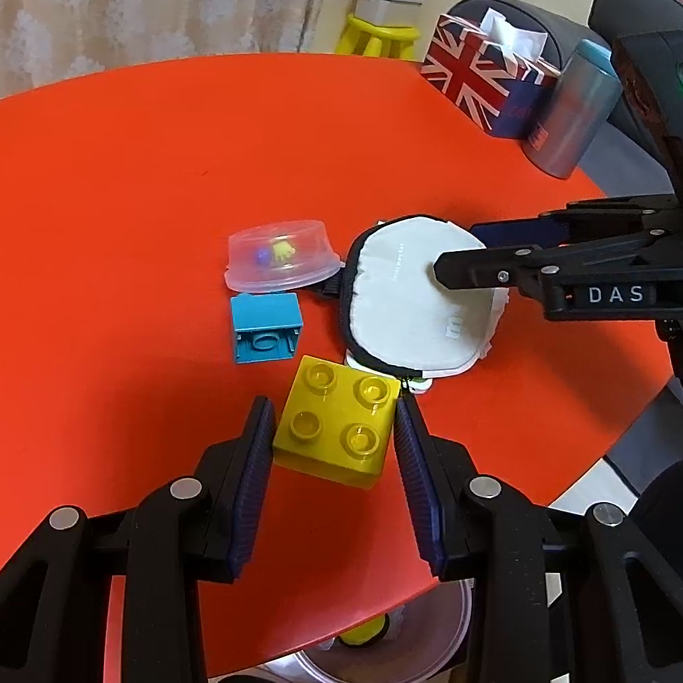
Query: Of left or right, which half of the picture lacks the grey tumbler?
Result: left
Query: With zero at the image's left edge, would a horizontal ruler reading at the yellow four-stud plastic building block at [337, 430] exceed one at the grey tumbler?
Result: no
